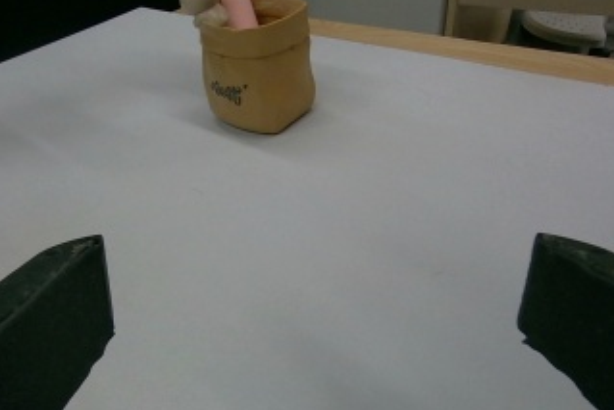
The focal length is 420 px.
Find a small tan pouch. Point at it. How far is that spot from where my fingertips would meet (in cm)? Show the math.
Where the fingertips would meet: at (309, 245), depth ~ 11.2 cm
Small tan pouch: at (258, 66), depth ~ 27.2 cm
Ahead = object depth - fingertip depth = 27.2 - 11.2 = 16.0 cm
Right of the fingertips ~ -2.0 cm
Down from the fingertips ~ -10.7 cm
Straight-line distance = sqrt(ahead**2 + right**2 + down**2) = sqrt(16.0**2 + (-2.0)**2 + (-10.7)**2) = 19.4 cm
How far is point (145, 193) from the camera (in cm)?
27.4
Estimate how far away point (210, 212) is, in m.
0.25
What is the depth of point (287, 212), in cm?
24.0
